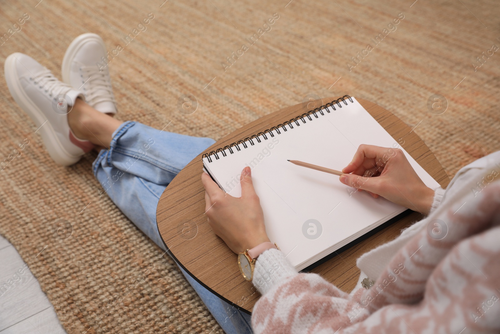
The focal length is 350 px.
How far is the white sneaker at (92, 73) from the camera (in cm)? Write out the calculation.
Opposite edges: (87, 33), (100, 112)
Physical span across the view ≈ 26.8 cm
Apparent span = sqrt((100 - 87)^2 + (112 - 33)^2) = 80 px
Depth = focal length * physical span / apparent span = 350 * 26.8 / 80 = 117.2 cm
